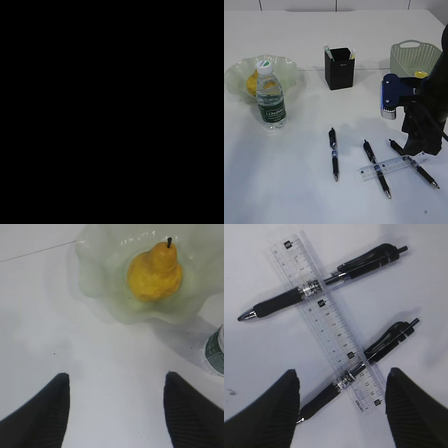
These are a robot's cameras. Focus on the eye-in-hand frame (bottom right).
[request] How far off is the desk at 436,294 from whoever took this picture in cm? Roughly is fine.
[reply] Roughly 19 cm from the viewpoint.
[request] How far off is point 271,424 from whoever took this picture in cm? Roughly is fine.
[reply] Roughly 8 cm from the viewpoint.
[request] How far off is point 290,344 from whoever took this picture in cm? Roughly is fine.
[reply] Roughly 20 cm from the viewpoint.
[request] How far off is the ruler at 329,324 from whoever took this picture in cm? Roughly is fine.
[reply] Roughly 19 cm from the viewpoint.
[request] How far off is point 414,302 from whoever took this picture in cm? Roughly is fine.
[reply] Roughly 20 cm from the viewpoint.
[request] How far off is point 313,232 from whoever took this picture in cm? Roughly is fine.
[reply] Roughly 18 cm from the viewpoint.
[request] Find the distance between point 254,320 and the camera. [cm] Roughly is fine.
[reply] 19 cm.
